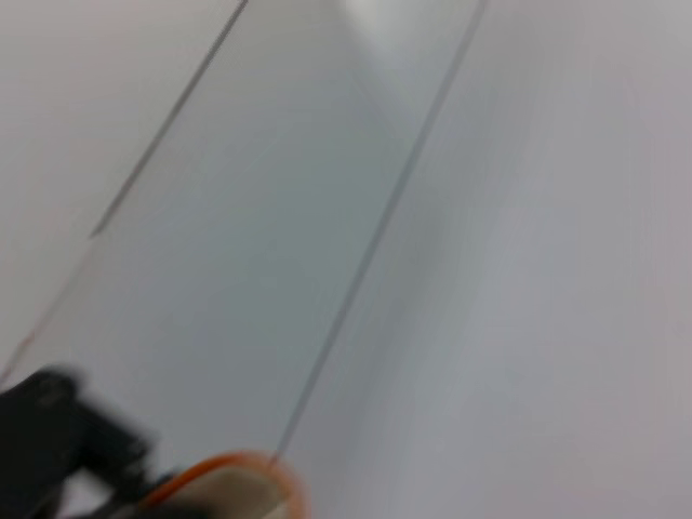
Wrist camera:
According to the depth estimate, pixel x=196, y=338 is 71 centimetres from the camera.
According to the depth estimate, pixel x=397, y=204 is 73 centimetres from the camera.
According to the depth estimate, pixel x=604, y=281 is 58 centimetres from the camera.
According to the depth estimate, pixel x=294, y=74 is 85 centimetres from the camera.
